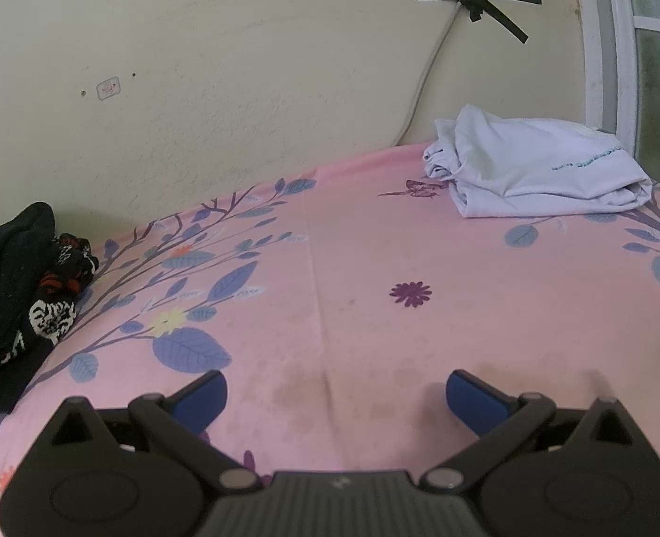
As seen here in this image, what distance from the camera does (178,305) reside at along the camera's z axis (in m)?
0.263

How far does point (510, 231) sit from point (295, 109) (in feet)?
1.034

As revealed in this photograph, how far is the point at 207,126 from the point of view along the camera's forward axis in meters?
0.418

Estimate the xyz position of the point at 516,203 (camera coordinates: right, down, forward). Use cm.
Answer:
(16.9, -6.1, 28.3)

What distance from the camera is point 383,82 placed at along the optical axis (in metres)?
0.430

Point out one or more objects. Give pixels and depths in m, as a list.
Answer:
- folded white garment (539, 176): 0.295 m
- pink floral bed sheet (379, 261): 0.262 m
- cream wall (190, 86): 0.385 m

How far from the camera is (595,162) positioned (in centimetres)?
27.4

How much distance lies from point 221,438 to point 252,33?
17.53 inches

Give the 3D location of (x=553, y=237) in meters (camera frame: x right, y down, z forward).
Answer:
(0.182, -0.028, 0.243)

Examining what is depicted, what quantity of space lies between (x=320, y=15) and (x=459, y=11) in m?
0.208

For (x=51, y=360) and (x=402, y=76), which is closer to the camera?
(x=51, y=360)

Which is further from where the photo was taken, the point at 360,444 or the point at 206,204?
the point at 206,204

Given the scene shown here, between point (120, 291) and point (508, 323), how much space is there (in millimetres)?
344

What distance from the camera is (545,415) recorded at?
0.072 m

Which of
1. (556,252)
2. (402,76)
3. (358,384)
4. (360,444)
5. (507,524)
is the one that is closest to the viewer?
(507,524)

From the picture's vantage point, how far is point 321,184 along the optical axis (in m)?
0.462

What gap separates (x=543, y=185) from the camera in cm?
28.5

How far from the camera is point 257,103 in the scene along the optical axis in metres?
0.417
